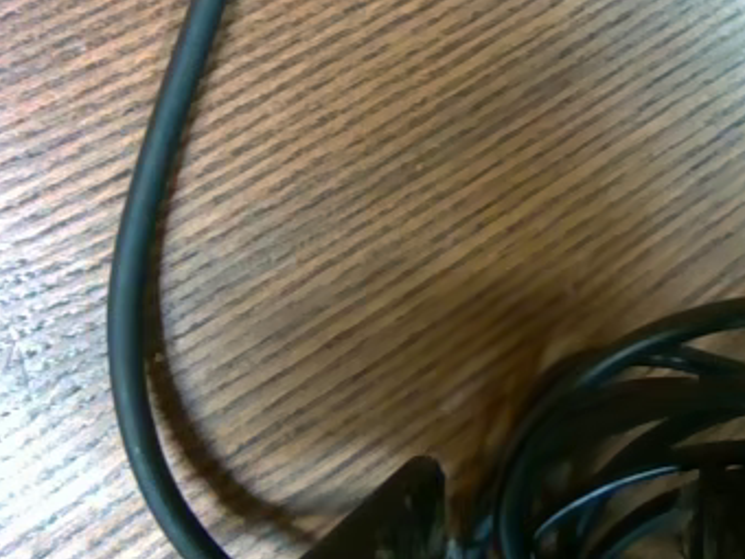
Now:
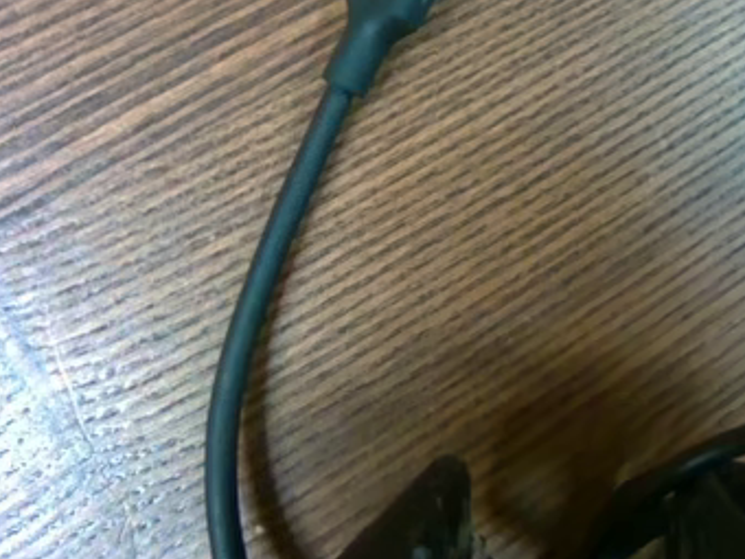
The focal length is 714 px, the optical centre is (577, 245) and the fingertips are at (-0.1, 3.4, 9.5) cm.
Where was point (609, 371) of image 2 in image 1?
[535, 274]
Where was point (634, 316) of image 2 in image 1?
[560, 217]
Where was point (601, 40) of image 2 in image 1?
out of view
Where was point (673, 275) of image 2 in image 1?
[601, 175]
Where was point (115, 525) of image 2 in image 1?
[1, 350]
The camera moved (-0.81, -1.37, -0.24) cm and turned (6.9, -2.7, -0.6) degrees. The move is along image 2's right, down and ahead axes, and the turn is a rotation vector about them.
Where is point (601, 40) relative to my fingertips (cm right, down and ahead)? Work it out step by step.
In image 1: out of view, so can't triangulate
Depth by eye ≈ 11.6 cm
Right of the camera = (x - centre x) · depth / focal length = (601 - 577) · 11.6 / 714 = 0.4 cm
Down from the camera = (y - centre y) · depth / focal length = (40 - 245) · 11.6 / 714 = -3.3 cm
From the fingertips = (right, down, depth) - fingertips = (0.4, -3.3, 11.6) - (-0.1, 3.4, 9.5) = (0.5, -6.7, 2.1) cm
Between the fingers? no
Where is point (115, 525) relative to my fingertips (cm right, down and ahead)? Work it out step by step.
In image 1: (1, 350)
Lens distortion: small
With the camera's turn undone = (1, 350) rotated by (-6.9, 2.7, 0.6) degrees = (40, 428)
Parallax in y = 428 - 525 = -97 px
Pixels from centre = 428 - 245 = 183 px
Depth = (focal length · move down - pixels from centre · move ahead) / parallax = (714 · (-1.37) - 183 · (-0.24)) / (-97) = (-978.18 - (-43.92)) / (-97) = -934.26 / (-97) = 9.6 cm
Right of the camera = (x - centre x) · depth / focal length = (115 - 577) · 9.6 / 714 = -6.2 cm
Down from the camera = (y - centre y) · depth / focal length = (525 - 245) · 9.6 / 714 = 3.8 cm
From the fingertips = (right, down, depth) - fingertips = (-6.2, 3.8, 9.6) - (-0.1, 3.4, 9.5) = (-6.1, 0.4, 0.1) cm
Between the fingers? no
